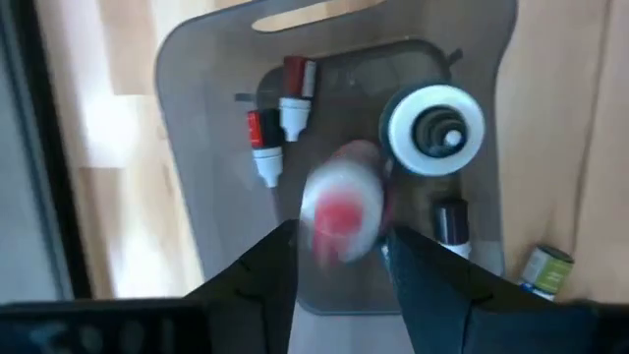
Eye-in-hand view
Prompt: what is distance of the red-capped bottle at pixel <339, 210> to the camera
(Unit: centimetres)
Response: It's 9.7 centimetres away.

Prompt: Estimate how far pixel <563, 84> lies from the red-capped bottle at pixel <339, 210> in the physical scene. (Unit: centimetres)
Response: 15.9 centimetres

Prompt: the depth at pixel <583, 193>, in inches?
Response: I'd estimate 7.0 inches.

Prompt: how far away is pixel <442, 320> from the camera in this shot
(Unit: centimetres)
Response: It's 7.0 centimetres away.

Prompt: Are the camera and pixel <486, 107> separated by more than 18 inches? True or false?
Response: False.

